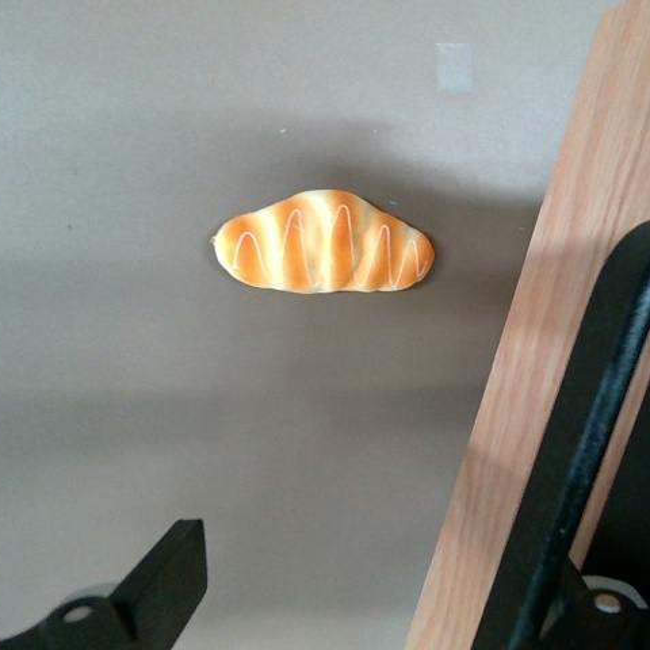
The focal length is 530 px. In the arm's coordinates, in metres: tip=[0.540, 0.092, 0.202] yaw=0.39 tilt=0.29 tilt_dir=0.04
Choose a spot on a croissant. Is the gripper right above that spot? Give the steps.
Croissant: pixel (324, 243)
Spot straight below the gripper: (295, 337)
Error right in the image ≈ 0.016 m
Error up in the image ≈ 0.066 m
Image right, in the arm's axes = (cos(yaw), sin(yaw)) = (cos(0.39), sin(0.39)) = (0.925, 0.380)
Image up, in the arm's axes = (-sin(yaw), cos(yaw)) = (-0.380, 0.925)
Move = error right * image right + error up * image up = 0.016 * (0.925, 0.380) + 0.066 * (-0.380, 0.925) = (-0.010, 0.067) m
New position = tip + move = (0.540, 0.092) + (-0.010, 0.067) = (0.530, 0.159) m
Length of the move = sqrt((-0.010)^2 + 0.067^2) = 0.068 m
Lined up (within 0.02 m)? 0.068 >= 0.02, so no
